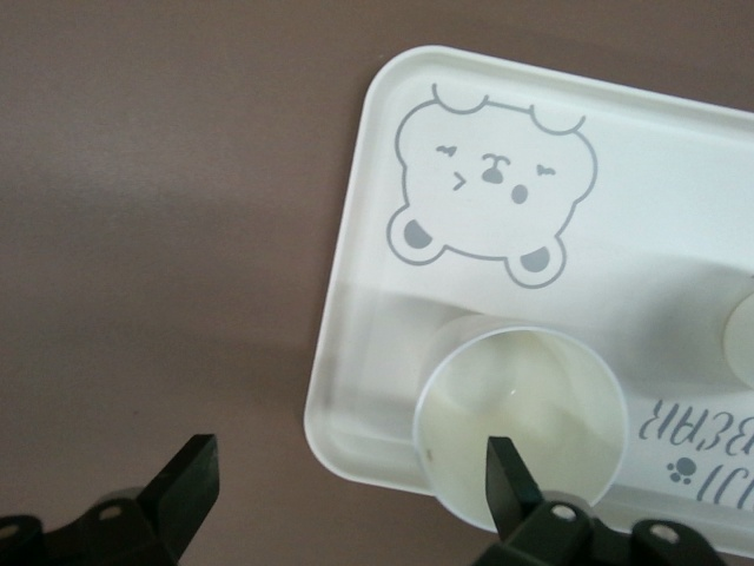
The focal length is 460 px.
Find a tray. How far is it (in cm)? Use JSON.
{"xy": [621, 248], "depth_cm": 23.6}
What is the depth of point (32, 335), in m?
0.24
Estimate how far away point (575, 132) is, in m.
0.23
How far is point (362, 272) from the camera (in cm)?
23.7
